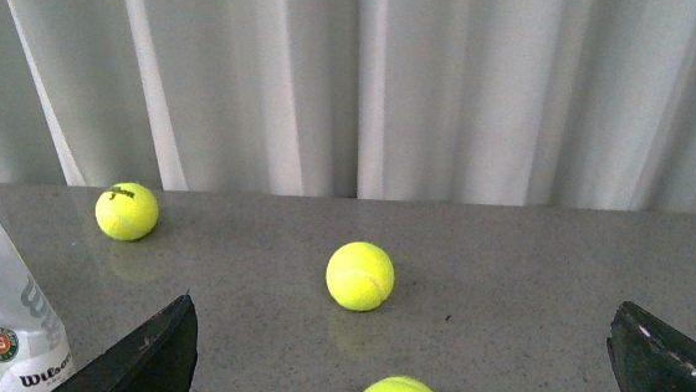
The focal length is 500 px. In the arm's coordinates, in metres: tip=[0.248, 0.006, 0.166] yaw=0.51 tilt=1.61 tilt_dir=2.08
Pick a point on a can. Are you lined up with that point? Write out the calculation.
Can: pixel (0, 332)
Going straight down, the gripper lands: below the image
Offset right in the image ~ -0.212 m
Offset up in the image ~ 0.131 m
Image right, in the arm's axes = (cos(yaw), sin(yaw)) = (cos(0.51), sin(0.51)) = (0.873, 0.488)
Image up, in the arm's axes = (-sin(yaw), cos(yaw)) = (-0.488, 0.873)
Move = offset right * image right + offset up * image up = -0.212 * (0.873, 0.488) + 0.131 * (-0.488, 0.873) = (-0.249, 0.011) m
Goal = tip + move = (0.248, 0.006) + (-0.249, 0.011) = (-0.001, 0.017) m
Length of the move = sqrt((-0.249)**2 + 0.011**2) = 0.249 m
Lined up (within 0.02 m)? 0.249 >= 0.02, so no
